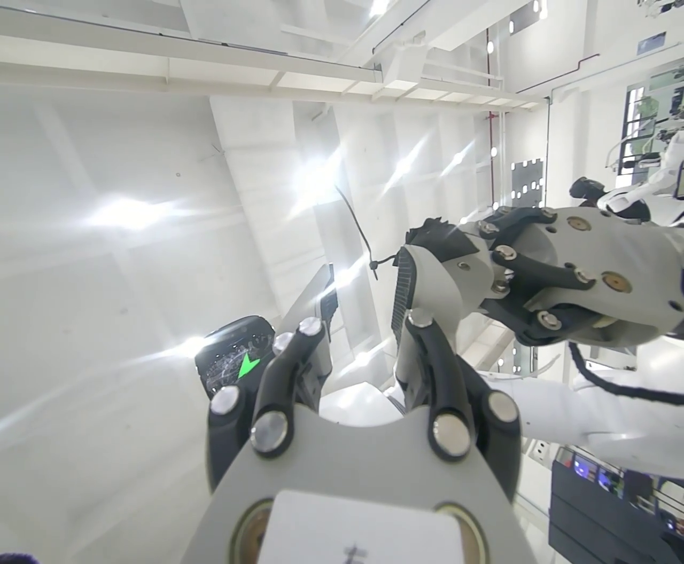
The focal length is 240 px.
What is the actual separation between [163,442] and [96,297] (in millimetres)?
2772

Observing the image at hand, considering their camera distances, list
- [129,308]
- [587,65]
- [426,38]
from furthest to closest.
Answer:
1. [587,65]
2. [426,38]
3. [129,308]

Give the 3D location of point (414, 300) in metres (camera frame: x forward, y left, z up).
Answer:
(0.106, -0.023, -0.017)

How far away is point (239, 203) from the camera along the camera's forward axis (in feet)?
16.528

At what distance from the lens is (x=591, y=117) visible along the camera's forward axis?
5775 millimetres

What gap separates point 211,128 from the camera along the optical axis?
453.1cm

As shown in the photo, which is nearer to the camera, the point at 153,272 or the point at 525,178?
the point at 153,272

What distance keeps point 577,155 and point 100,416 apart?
36.963 ft

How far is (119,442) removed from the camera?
13.000 ft

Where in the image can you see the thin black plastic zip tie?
(373, 263)

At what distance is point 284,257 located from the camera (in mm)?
5921

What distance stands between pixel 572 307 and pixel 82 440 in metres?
6.417

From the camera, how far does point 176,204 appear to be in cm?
434.7

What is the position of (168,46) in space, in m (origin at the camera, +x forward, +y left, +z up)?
(3.450, 2.816, 3.153)

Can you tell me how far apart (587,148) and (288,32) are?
7260 millimetres

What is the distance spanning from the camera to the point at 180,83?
4.050 meters

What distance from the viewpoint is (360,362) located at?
676.0cm

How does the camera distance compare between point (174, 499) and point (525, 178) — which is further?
point (525, 178)
